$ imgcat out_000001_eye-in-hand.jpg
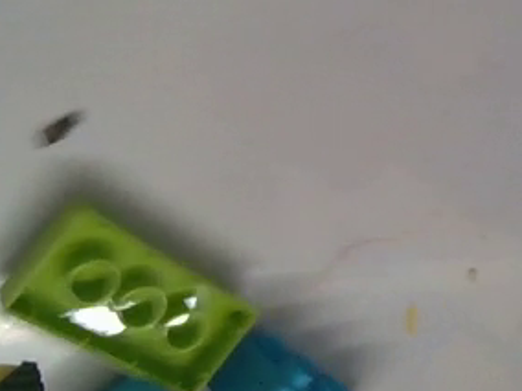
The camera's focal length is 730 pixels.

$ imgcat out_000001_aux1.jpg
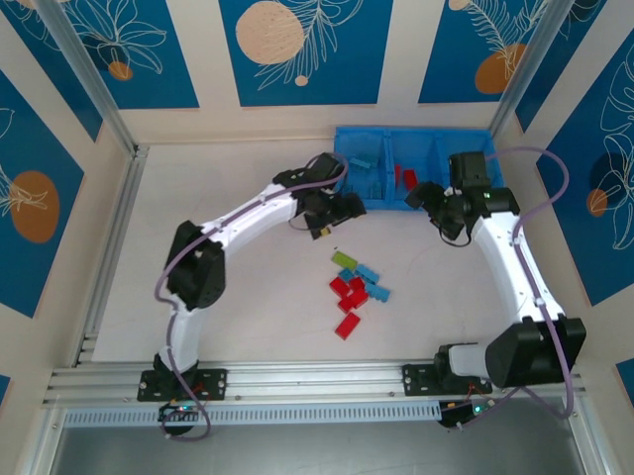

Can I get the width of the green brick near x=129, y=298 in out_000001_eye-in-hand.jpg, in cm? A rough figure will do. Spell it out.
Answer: Three centimetres.
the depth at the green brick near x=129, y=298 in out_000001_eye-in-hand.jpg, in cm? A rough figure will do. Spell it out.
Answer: Nineteen centimetres.
